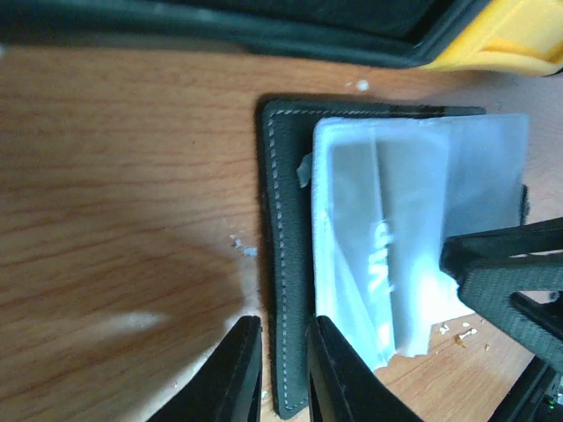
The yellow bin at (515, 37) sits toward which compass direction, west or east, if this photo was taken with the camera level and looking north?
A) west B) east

B

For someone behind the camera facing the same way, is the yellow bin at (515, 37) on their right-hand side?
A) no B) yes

B

